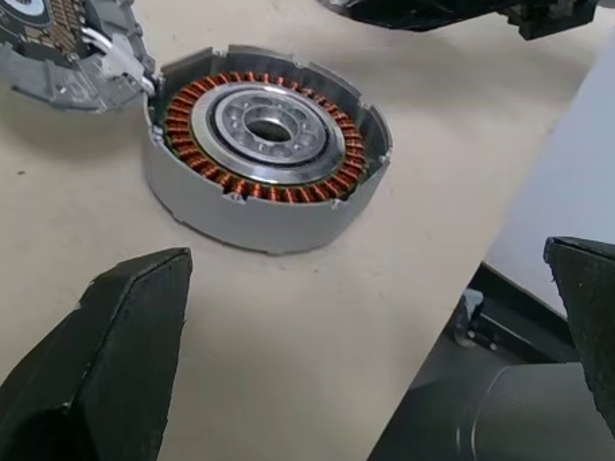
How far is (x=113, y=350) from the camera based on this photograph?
0.068m

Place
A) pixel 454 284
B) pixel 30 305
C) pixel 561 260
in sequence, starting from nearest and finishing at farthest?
pixel 561 260 < pixel 30 305 < pixel 454 284

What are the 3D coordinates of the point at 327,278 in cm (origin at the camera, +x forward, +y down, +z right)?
(18.2, 1.6, 0.7)

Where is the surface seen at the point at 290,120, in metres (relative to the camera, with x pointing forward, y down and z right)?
(0.194, -0.041, -0.007)

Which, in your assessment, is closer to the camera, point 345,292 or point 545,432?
point 345,292

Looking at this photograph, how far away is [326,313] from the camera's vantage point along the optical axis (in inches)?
6.83

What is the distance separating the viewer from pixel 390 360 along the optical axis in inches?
6.70

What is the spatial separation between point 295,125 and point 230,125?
0.081 feet

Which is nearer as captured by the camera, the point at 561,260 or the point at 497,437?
the point at 561,260

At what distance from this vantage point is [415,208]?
216 mm

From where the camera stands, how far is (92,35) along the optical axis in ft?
0.525

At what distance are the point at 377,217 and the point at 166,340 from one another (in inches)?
5.09

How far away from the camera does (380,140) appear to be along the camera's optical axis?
0.196 metres

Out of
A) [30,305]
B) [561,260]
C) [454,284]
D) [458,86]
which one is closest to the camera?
[561,260]

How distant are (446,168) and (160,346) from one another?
0.181 meters

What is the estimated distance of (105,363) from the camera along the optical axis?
6.6 centimetres

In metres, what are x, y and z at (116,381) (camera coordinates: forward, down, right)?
(0.068, 0.019, -0.024)

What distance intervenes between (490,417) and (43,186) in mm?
309

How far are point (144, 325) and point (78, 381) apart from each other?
0.061ft

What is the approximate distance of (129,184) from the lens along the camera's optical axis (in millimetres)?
178

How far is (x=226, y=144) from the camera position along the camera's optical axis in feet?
0.578

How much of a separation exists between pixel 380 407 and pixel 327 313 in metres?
0.033

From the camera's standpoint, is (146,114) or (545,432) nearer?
(146,114)
